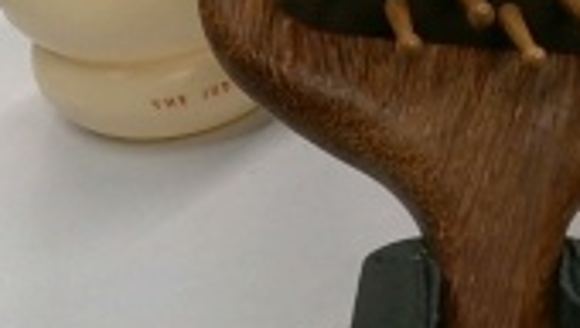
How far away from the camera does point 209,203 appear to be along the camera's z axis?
0.868 ft

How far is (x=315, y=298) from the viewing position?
0.221 meters

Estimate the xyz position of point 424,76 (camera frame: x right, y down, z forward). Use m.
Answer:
(0.015, -0.010, 0.083)

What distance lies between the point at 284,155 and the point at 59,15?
8.5cm

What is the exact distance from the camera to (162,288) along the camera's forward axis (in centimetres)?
23.6

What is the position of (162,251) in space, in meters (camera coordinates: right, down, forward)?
(-0.040, 0.029, 0.249)

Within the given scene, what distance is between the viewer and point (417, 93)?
83mm

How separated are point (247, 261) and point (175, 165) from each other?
61mm

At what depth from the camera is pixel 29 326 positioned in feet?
0.764

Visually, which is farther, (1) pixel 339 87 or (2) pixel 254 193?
(2) pixel 254 193

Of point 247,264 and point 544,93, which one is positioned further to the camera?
point 247,264

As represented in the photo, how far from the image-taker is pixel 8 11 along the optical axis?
28.2 cm

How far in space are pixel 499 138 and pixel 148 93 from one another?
205mm

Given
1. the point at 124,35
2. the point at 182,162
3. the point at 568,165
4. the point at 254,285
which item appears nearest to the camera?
the point at 568,165

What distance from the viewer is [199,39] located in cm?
26.5

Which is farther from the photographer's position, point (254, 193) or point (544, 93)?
point (254, 193)

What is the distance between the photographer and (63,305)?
0.237 metres

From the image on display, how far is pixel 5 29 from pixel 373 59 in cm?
34.0

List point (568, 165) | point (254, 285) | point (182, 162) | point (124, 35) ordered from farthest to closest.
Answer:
point (182, 162), point (124, 35), point (254, 285), point (568, 165)

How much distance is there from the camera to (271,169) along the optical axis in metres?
0.274

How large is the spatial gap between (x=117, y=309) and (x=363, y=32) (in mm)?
169

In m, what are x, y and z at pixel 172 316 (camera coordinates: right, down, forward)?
(-0.034, 0.045, 0.226)
